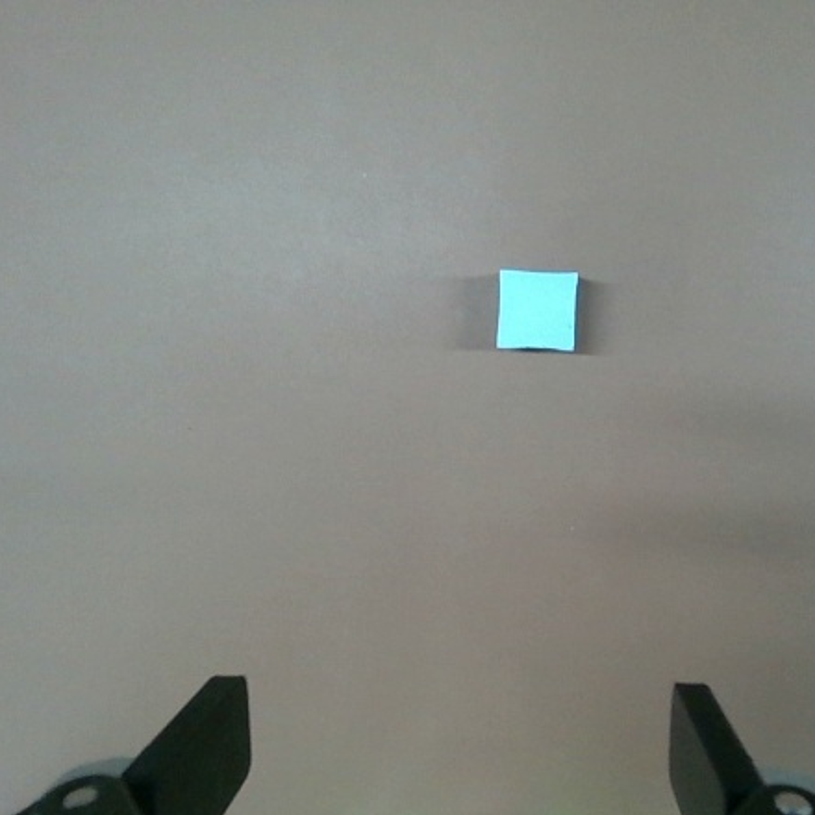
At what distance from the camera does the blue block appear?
0.546 meters
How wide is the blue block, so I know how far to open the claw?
0.059 meters
